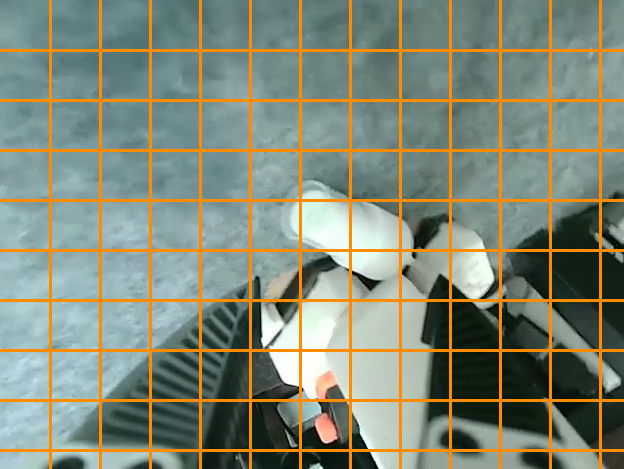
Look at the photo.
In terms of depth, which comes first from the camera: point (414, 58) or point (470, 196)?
point (414, 58)
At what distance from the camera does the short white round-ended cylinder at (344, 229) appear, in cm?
roughly 14.5 cm
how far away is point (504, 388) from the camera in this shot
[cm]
roughly 8.7 cm
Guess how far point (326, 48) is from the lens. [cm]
roughly 10.7 cm
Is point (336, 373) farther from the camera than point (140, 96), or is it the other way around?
point (336, 373)
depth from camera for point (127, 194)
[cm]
roughly 11.2 cm
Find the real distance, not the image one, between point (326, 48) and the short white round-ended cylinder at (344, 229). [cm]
roughly 5.6 cm
